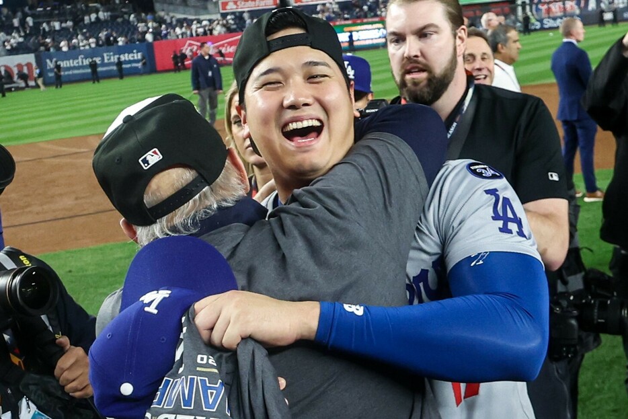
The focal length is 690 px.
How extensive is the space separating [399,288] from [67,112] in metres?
14.6

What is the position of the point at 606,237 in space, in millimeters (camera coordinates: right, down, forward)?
(1337, 129, 3141)

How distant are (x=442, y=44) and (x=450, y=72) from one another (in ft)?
0.45

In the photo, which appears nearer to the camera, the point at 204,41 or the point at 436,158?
the point at 436,158

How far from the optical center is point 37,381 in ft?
6.13

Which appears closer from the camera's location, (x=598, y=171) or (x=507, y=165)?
(x=507, y=165)

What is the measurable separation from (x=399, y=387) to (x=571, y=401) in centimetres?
204

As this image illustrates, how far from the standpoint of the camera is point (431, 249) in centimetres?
123

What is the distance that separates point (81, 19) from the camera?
14.8 meters

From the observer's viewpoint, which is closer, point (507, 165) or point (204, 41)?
point (507, 165)

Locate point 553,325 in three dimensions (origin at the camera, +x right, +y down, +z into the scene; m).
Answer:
(0.73, 0.35, 2.08)

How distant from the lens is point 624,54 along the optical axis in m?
2.59

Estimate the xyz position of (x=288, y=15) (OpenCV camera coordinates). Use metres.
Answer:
(-0.05, -0.37, 1.30)

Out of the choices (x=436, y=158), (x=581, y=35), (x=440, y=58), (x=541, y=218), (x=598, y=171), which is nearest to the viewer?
(x=436, y=158)

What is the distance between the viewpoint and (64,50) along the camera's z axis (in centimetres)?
1548

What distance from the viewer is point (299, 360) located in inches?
39.6

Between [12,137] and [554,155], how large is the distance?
38.7 feet

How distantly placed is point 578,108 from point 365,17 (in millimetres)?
13761

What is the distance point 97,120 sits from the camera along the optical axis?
46.0ft

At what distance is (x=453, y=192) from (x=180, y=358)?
22.6 inches

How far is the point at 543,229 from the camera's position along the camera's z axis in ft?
6.24

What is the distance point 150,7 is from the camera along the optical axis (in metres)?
16.6

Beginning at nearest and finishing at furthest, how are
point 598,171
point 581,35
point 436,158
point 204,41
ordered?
1. point 436,158
2. point 581,35
3. point 598,171
4. point 204,41
